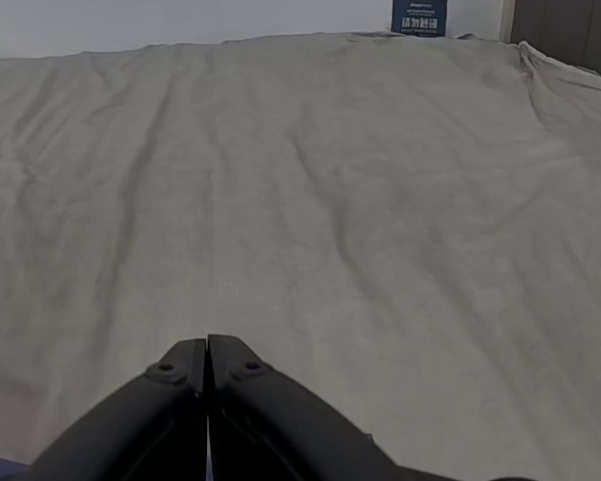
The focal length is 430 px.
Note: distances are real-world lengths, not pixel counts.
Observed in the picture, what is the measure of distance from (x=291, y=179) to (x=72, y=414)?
32.4cm

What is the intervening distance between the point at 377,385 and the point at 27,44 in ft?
3.91

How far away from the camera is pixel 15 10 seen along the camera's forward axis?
0.85 m

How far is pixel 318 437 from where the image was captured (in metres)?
0.07

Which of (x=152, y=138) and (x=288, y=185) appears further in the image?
(x=152, y=138)

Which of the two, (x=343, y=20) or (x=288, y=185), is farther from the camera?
(x=343, y=20)

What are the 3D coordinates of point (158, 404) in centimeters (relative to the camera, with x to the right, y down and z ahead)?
(-2.6, 3.3, 7.9)

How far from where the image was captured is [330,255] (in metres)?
0.38

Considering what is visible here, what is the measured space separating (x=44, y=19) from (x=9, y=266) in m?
0.93

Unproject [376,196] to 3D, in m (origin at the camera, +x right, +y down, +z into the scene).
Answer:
(0.081, -0.044, 0.454)

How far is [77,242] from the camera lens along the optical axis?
363 millimetres

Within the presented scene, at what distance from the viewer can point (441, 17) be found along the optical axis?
1.11m

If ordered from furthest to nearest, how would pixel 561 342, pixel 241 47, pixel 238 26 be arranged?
pixel 238 26, pixel 241 47, pixel 561 342

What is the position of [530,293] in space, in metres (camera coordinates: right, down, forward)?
(0.208, 0.055, 0.361)

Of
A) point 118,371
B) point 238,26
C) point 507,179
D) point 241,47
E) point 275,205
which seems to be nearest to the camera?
point 118,371

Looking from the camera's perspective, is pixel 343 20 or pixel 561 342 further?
pixel 343 20

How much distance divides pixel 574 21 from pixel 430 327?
920mm

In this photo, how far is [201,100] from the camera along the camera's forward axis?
0.64 metres

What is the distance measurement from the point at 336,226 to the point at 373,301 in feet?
0.31

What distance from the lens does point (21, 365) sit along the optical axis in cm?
26.1

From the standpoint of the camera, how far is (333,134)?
0.56 metres

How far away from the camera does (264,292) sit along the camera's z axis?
34.6cm

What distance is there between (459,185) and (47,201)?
461mm
